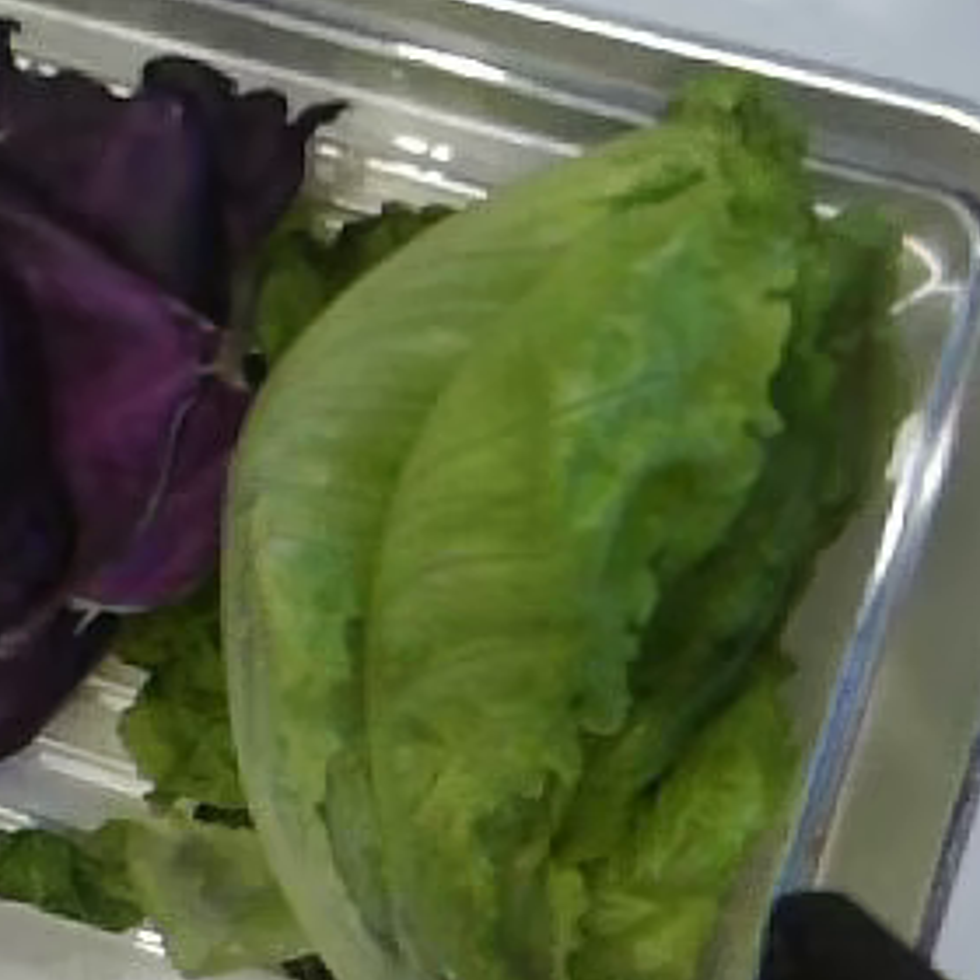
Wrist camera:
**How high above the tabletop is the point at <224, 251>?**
2.5 centimetres.

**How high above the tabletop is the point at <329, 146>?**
0.0 centimetres.

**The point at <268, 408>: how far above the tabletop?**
4.0 centimetres.

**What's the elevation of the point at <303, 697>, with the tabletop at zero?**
4.6 centimetres.

